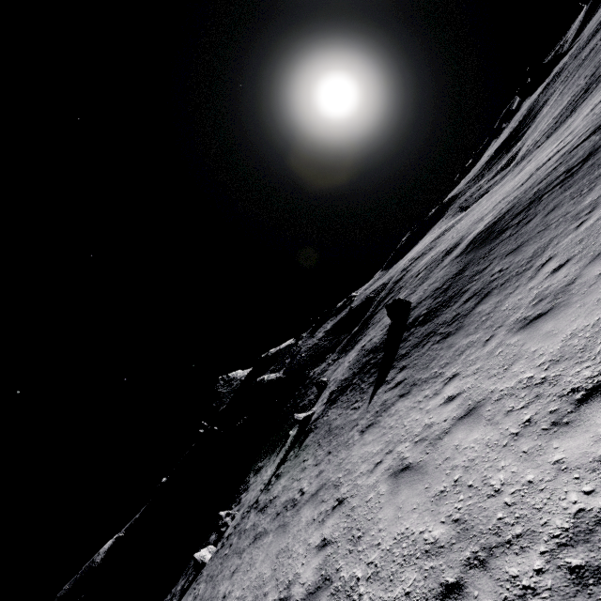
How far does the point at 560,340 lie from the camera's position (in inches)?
197

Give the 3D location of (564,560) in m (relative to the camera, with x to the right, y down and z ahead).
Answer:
(2.20, 2.16, 2.50)

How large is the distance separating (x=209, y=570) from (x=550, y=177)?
24032 mm

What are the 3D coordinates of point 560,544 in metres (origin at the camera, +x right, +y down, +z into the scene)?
(2.27, 2.13, 2.63)

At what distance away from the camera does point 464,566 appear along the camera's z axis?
3207 mm

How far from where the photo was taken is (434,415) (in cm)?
672

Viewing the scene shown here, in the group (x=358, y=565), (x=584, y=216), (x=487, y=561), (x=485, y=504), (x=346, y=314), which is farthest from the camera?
(x=346, y=314)

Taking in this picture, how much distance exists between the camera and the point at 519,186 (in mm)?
18547

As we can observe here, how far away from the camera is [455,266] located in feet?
52.6

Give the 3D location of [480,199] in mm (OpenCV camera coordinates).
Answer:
(19281, -10823, 32219)

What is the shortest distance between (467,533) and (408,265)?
31.6 meters

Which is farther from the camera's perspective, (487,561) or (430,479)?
(430,479)

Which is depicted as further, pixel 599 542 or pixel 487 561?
pixel 487 561

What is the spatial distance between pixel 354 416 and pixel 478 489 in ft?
27.9

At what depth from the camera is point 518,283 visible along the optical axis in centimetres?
869

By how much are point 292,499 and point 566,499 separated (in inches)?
385

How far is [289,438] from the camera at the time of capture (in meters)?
23.9

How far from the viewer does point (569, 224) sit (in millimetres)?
8609

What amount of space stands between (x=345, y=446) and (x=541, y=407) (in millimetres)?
7245

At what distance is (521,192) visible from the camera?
54.9 ft

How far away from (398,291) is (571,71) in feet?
132

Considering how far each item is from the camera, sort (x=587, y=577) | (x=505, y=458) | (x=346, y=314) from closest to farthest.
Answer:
(x=587, y=577) < (x=505, y=458) < (x=346, y=314)
